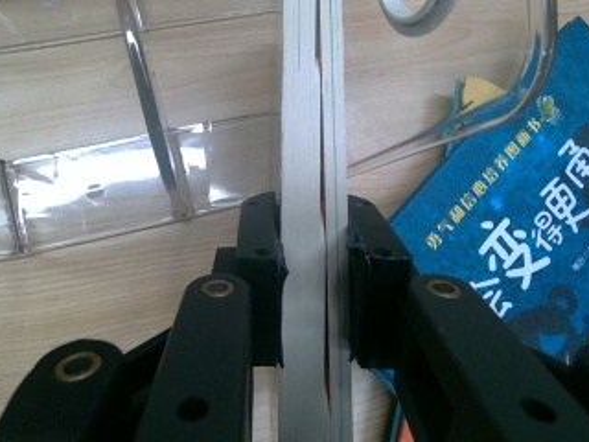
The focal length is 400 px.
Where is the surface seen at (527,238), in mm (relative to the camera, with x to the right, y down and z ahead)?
(120, 9, 215)

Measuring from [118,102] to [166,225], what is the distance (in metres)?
0.068

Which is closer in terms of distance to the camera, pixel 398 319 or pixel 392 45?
pixel 398 319

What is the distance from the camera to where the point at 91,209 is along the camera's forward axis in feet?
0.636

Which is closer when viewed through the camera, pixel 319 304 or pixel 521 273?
pixel 319 304

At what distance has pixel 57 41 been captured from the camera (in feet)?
0.636

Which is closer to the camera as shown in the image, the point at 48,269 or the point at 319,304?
the point at 319,304

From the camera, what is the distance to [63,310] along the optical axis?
0.620 ft

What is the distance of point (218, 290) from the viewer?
0.076 meters

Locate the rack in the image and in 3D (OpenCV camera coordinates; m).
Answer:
[61, 194], at (-0.117, -0.013, 0.191)

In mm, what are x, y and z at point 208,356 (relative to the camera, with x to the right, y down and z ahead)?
(-12, 20, 57)

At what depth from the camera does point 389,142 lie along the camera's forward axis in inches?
9.11

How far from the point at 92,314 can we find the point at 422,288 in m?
0.173

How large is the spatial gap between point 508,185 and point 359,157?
77mm

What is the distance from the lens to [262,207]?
10.5 cm

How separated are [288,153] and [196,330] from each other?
50 mm

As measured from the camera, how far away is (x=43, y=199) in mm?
189

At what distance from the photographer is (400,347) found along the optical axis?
82 millimetres
